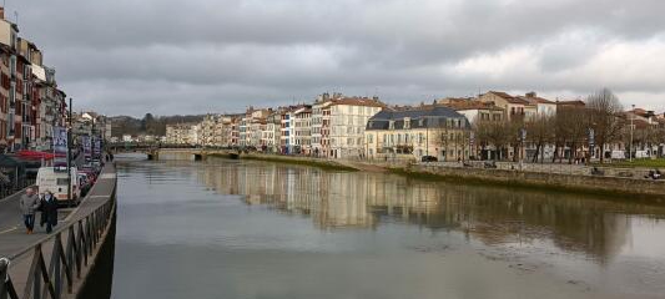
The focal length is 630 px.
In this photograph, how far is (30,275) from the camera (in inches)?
365

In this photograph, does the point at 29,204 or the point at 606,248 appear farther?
the point at 606,248

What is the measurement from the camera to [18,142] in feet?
186

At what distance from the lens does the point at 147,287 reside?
1839 centimetres

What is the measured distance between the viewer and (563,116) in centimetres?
7505

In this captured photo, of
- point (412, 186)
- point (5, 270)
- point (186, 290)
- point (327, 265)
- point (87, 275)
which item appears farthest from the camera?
point (412, 186)

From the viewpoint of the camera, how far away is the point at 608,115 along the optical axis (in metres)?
69.9

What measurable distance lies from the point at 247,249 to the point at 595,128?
5532 cm

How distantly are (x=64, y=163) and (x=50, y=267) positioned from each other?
37.2 metres

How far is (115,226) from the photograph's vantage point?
99.5ft

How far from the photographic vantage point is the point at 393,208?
40.9 meters

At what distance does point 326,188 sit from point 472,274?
125 feet

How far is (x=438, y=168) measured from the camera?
72124 mm

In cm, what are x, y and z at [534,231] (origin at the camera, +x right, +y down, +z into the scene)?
(1000, 404, 3109)

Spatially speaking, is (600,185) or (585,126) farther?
(585,126)

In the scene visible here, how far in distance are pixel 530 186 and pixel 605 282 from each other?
37747 millimetres

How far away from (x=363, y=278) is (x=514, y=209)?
933 inches

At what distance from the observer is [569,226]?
33.2 meters

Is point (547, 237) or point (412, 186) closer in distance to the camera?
point (547, 237)

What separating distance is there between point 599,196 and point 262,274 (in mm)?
36651

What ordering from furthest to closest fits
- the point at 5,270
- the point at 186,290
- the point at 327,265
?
the point at 327,265 > the point at 186,290 > the point at 5,270

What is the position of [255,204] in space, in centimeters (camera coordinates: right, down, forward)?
(-523, 375, 4274)

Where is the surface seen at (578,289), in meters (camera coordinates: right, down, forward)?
(7.35, 4.19, 18.78)
